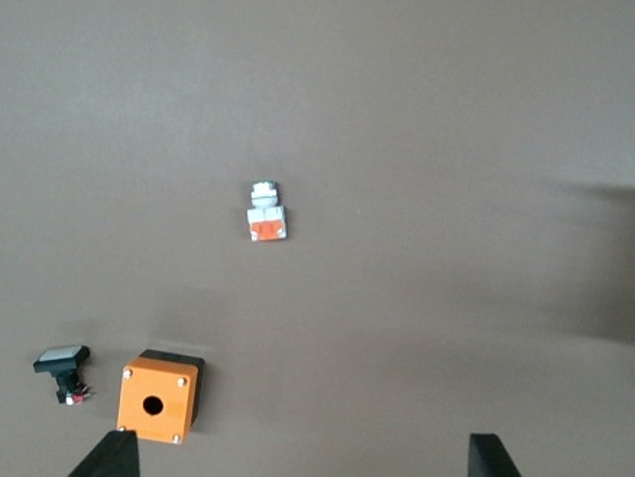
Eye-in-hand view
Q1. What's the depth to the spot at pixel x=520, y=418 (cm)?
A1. Maybe 63.9 cm.

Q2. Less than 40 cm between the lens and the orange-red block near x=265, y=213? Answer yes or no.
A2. No

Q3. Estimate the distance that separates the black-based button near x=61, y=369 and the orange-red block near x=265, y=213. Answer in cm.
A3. Close to 28.6 cm.

